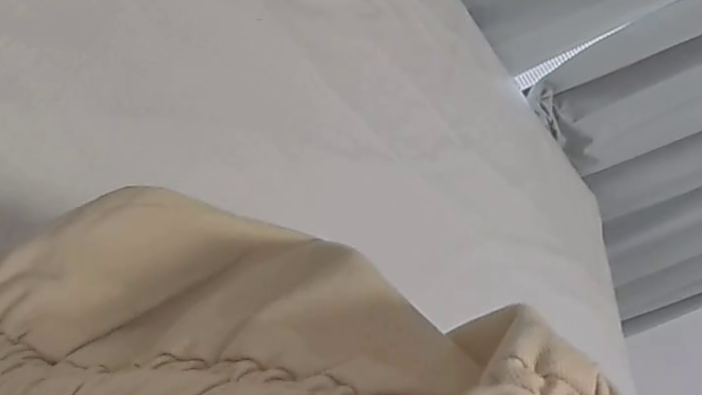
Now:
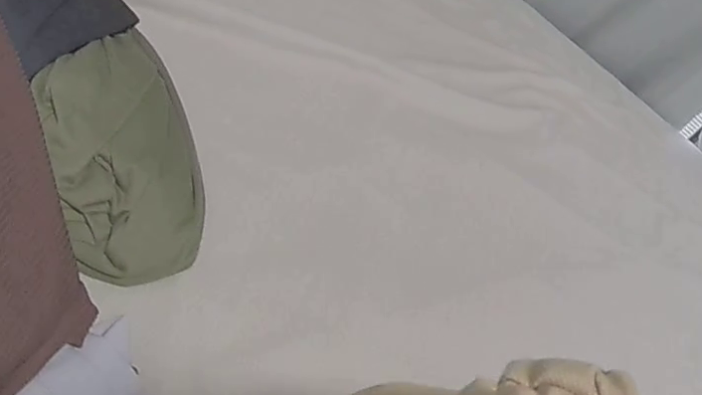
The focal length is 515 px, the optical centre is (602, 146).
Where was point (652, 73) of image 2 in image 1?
[502, 12]
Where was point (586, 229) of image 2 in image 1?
[351, 118]
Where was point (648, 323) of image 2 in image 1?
[381, 225]
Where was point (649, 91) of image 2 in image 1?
[494, 28]
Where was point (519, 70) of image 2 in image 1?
out of view
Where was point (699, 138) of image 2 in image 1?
[531, 91]
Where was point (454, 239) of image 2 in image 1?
[196, 73]
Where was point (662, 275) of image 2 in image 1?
[421, 189]
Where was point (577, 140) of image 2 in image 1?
[384, 39]
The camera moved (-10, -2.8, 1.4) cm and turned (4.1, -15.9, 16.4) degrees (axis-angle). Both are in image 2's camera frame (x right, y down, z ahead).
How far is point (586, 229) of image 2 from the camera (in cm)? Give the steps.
Match in image 1: (351, 118)
Lens distortion: too large to triangulate
Depth by eye: about 59.7 cm
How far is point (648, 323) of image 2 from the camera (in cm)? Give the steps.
Match in image 1: (381, 225)
Lens distortion: too large to triangulate
Depth by eye: about 54.7 cm
